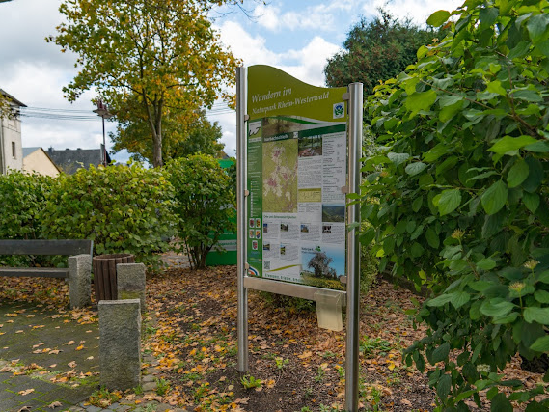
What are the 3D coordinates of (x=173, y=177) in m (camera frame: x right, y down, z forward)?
(-2.08, -0.59, 8.93)

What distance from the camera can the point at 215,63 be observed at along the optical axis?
16031 millimetres

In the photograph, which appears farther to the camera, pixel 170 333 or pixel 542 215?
pixel 170 333

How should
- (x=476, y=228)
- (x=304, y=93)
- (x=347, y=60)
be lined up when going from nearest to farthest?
1. (x=476, y=228)
2. (x=304, y=93)
3. (x=347, y=60)

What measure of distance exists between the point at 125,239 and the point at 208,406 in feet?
15.0

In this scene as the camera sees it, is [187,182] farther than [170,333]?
Yes

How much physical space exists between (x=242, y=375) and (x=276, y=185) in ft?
5.85

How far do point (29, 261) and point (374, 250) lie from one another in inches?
343

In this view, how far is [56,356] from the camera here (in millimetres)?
4574

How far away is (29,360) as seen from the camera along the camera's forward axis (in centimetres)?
450

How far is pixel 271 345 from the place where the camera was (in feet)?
15.5

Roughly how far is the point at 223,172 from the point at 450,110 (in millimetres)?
7848

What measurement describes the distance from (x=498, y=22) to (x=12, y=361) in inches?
201

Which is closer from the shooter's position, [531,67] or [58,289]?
[531,67]

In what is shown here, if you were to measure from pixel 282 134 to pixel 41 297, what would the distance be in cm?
568

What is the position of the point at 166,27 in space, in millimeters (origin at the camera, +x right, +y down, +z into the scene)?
(-3805, -6291, 15340)

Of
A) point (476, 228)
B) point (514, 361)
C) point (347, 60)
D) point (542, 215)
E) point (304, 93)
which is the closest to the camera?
point (542, 215)

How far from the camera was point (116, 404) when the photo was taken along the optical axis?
11.4 ft

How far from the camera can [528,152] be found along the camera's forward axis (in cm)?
137

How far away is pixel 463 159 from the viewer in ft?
5.52

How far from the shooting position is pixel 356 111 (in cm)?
321

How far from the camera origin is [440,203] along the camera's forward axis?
57.2 inches

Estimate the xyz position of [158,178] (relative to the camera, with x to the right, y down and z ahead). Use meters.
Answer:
(-2.16, -0.52, 8.12)
